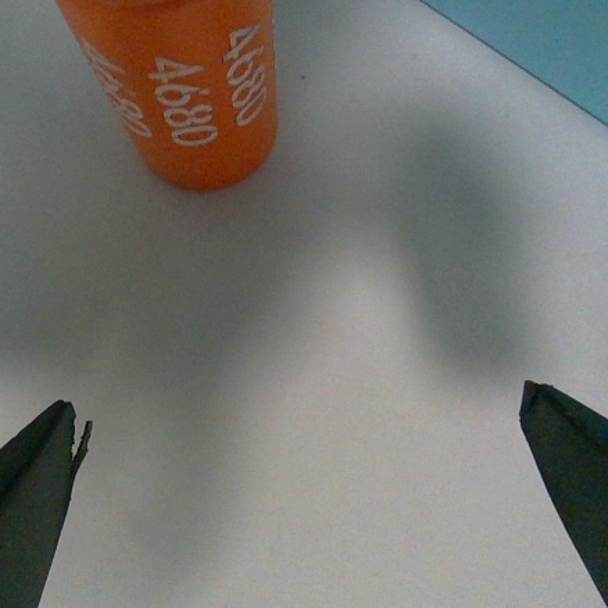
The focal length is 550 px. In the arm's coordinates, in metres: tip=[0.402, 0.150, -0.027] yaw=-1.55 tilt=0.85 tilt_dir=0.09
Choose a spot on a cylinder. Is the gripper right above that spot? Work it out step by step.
Cylinder: at (174, 68)
Going straight down, the gripper lands at: (274, 427)
Offset right in the image ≈ -0.021 m
Offset up in the image ≈ 0.068 m
Image right, in the arm's axes = (cos(yaw), sin(yaw)) = (cos(-1.55), sin(-1.55)) = (0.021, -1.000)
Image up, in the arm's axes = (-sin(yaw), cos(yaw)) = (1.000, 0.021)
Move = offset right * image right + offset up * image up = -0.021 * (0.021, -1.000) + 0.068 * (1.000, 0.021) = (0.068, 0.022) m
Goal = tip + move = (0.402, 0.150) + (0.068, 0.022) = (0.470, 0.172) m
Length of the move = sqrt(0.068^2 + 0.022^2) = 0.071 m
Lined up (within 0.02 m)? 0.071 >= 0.02, so no
